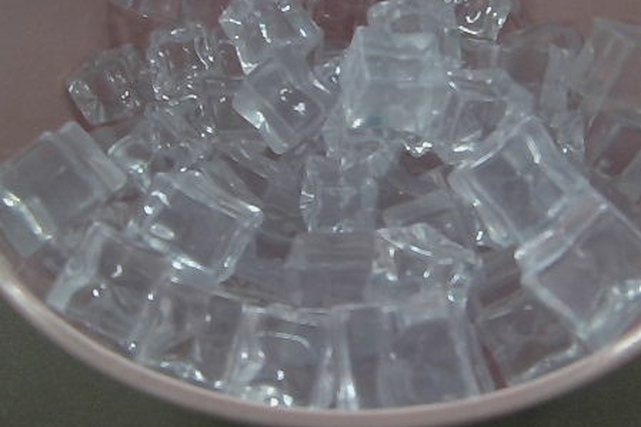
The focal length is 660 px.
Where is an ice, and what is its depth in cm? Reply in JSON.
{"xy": [62, 174], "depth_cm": 15.2}
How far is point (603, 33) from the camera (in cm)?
19.2
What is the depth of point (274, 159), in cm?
19.9
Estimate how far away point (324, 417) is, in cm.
10.9
